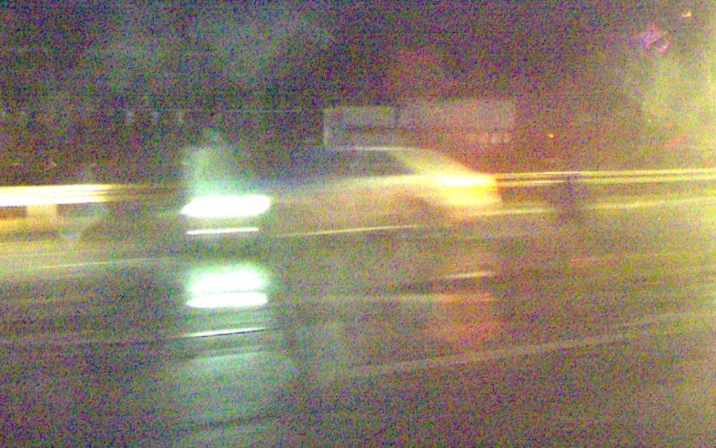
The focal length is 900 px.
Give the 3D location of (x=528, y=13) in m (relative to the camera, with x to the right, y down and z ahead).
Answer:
(2.00, -2.38, 10.41)

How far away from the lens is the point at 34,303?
27.1ft

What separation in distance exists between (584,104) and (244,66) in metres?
8.37

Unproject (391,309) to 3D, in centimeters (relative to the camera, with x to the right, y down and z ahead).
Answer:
(30, 72, 804)

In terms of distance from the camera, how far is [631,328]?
7.45 meters

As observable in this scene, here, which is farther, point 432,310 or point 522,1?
point 522,1

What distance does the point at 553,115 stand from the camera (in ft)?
34.4

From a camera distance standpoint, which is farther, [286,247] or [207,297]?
[286,247]

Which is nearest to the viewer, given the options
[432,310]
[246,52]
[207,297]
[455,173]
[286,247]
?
[432,310]

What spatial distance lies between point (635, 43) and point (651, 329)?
387 centimetres

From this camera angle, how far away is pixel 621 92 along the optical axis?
10178 mm

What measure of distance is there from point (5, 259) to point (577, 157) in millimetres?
6900

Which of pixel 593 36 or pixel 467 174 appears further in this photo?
pixel 467 174

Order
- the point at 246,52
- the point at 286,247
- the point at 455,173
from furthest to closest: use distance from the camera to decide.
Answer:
the point at 246,52
the point at 455,173
the point at 286,247

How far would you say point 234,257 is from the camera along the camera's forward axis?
12599 mm

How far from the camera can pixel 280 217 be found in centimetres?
1251

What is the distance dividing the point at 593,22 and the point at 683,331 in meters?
4.34

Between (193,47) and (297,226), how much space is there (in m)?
57.5

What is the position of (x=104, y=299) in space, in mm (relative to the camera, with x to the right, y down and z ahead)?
(-2391, 676, 8500)

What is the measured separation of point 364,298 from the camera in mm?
8486

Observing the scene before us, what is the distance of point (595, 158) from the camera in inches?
408

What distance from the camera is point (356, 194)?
43.1ft

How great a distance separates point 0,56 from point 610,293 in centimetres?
2582
